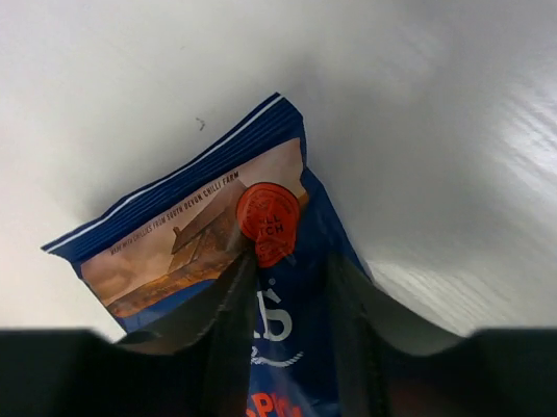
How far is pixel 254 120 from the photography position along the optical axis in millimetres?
140

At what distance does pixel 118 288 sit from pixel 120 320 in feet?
0.047

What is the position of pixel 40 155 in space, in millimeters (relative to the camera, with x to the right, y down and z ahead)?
(-116, -26, 203)

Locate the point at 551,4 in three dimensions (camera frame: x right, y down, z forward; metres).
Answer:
(0.073, -0.054, 0.104)

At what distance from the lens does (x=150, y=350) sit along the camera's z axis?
0.062m

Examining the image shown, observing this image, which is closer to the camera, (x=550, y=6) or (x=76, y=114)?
(x=550, y=6)

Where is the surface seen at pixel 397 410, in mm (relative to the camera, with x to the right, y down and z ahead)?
(16, 28, 55)

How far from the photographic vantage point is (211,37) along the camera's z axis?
14.5 centimetres

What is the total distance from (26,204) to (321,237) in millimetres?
171

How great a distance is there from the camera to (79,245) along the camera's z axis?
6.80 inches

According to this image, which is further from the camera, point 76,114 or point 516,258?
point 76,114

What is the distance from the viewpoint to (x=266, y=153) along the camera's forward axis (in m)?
0.135

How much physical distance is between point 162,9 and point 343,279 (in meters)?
0.115

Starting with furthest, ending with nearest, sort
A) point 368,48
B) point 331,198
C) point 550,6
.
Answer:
point 331,198
point 368,48
point 550,6

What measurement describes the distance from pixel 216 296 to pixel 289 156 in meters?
0.054

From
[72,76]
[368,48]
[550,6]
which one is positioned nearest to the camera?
[550,6]

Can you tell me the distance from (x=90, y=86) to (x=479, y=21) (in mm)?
150

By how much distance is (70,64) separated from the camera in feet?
0.573

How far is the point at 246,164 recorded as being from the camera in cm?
13.7

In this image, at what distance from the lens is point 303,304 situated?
0.139m

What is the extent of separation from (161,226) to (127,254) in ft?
0.070

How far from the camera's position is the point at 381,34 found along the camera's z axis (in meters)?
0.123
